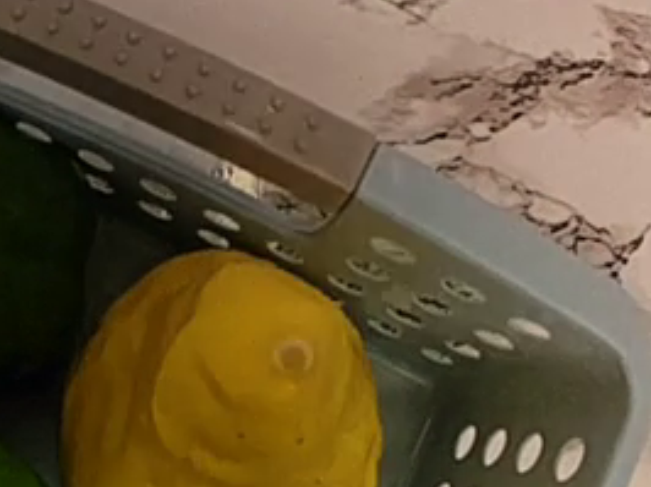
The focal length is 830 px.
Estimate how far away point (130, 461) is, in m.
0.143
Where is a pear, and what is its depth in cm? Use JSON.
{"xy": [219, 434], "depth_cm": 12.6}
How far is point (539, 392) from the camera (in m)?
0.160
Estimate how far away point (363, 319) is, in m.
0.190
